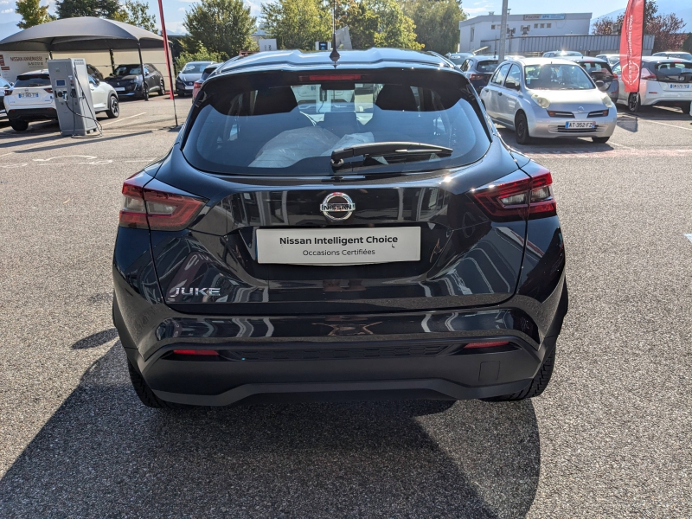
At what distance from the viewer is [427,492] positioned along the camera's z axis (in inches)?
98.0

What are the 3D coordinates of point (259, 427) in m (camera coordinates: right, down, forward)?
(-0.40, 0.78, 2.98)

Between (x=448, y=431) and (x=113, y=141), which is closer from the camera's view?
(x=448, y=431)

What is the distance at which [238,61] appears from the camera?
126 inches

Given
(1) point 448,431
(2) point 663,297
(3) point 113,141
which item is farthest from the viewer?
(3) point 113,141

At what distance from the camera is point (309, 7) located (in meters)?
54.3

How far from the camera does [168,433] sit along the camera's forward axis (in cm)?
293

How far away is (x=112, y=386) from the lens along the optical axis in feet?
11.0

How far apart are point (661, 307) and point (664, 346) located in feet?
2.20

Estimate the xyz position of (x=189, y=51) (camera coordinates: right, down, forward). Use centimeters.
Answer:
(-1243, -1647, 5119)

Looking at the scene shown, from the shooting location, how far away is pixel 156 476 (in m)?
2.62

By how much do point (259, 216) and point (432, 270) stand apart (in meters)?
0.64

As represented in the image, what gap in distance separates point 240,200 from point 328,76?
0.76 meters

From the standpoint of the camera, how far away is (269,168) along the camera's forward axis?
95.6 inches

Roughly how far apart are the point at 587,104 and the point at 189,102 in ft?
57.8

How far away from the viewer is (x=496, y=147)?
8.64 ft

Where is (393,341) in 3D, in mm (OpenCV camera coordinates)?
(170, 294, 2324)

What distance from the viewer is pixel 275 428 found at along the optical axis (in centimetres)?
297

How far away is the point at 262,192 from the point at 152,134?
45.6 feet

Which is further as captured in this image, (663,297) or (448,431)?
(663,297)

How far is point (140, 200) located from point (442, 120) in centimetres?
125

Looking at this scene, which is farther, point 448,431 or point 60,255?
point 60,255

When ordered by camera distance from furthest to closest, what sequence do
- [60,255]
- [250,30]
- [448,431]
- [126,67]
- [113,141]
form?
[250,30]
[126,67]
[113,141]
[60,255]
[448,431]
